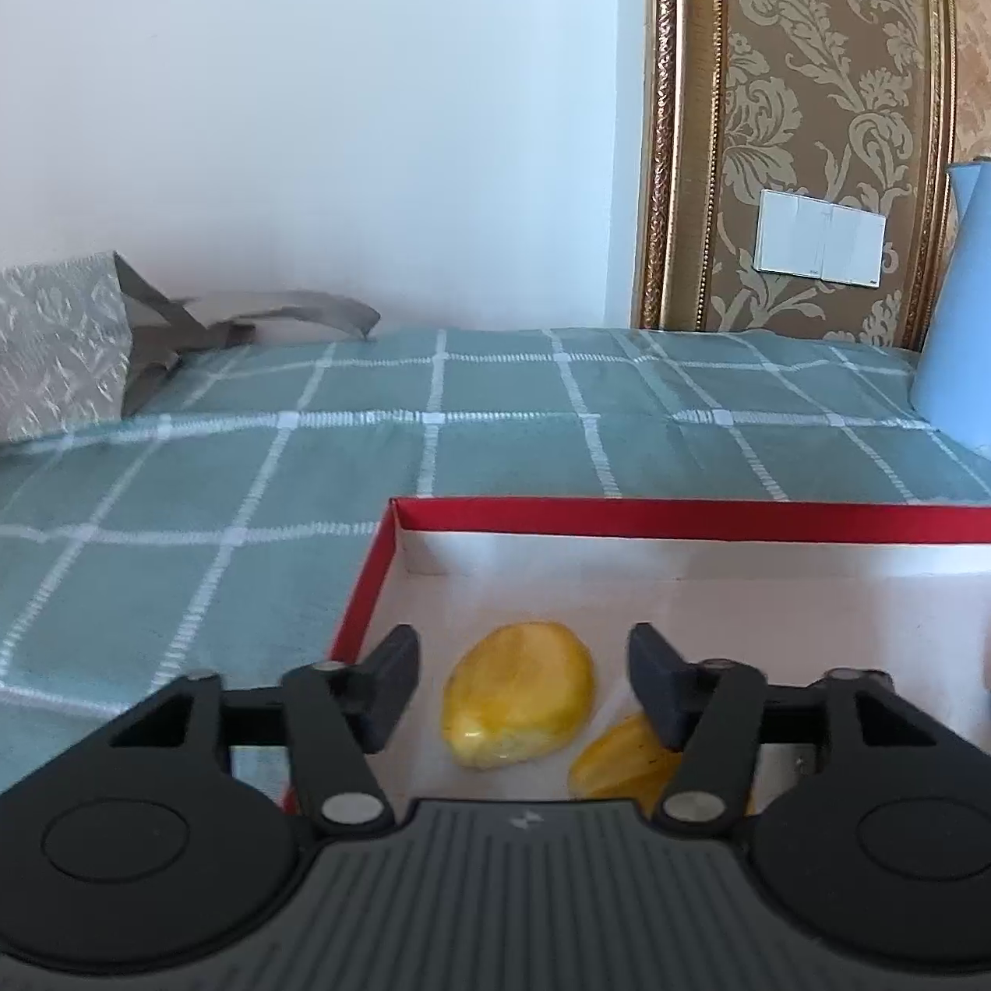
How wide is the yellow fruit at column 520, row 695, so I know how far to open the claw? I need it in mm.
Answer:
That'd be about 44 millimeters.
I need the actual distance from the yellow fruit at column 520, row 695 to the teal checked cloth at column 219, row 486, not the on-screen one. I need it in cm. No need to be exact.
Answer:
Approximately 21 centimeters.
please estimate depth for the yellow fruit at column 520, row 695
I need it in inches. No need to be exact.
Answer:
About 6 inches from the camera.
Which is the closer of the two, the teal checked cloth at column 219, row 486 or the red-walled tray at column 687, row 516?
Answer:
It's the red-walled tray.
